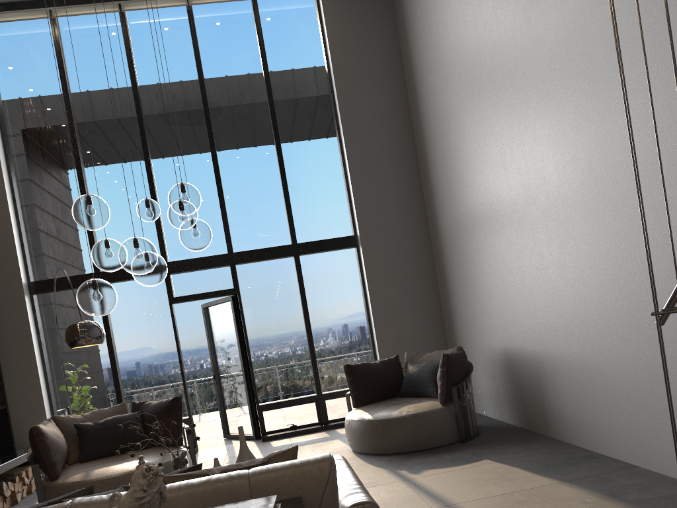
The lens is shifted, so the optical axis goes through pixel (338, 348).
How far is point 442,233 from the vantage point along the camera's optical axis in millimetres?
7297

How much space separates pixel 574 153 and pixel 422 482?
2692 mm

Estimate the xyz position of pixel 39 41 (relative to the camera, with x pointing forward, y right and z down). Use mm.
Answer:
(7418, -3827, -3933)

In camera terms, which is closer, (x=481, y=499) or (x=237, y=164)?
(x=481, y=499)

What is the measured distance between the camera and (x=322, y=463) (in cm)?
218

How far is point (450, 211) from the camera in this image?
22.6ft

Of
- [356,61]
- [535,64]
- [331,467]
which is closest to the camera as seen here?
[331,467]

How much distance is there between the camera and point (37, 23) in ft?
24.3

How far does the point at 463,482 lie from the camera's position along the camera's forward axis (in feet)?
14.3

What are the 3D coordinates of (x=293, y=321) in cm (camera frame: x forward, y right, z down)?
(786, -61, -37)

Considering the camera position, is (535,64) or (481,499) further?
(535,64)

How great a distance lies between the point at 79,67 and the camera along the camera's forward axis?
748 cm

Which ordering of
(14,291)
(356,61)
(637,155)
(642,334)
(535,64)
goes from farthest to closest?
(356,61)
(14,291)
(535,64)
(642,334)
(637,155)

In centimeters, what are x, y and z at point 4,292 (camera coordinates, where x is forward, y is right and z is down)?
(714, -412, -69)

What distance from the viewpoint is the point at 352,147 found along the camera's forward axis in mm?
7666

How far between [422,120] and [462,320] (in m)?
2.61

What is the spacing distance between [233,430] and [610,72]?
631 cm

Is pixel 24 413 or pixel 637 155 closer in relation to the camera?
pixel 637 155

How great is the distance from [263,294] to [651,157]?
525 cm

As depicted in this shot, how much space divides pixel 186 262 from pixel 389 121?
329 centimetres

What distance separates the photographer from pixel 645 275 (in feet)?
12.0

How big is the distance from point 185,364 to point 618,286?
74.1 feet

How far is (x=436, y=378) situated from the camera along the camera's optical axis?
6081 mm
